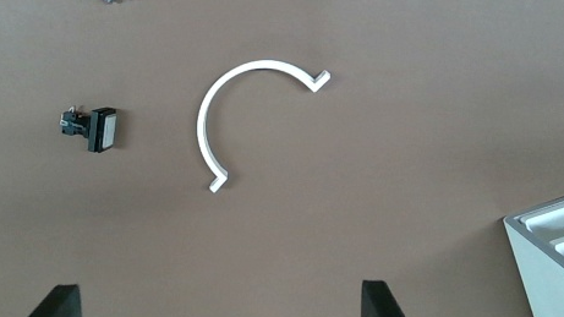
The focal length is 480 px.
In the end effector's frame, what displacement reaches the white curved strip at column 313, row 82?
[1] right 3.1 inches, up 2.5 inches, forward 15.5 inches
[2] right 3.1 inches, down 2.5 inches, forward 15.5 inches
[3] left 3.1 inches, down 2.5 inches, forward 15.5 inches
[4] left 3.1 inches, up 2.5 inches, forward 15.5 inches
1
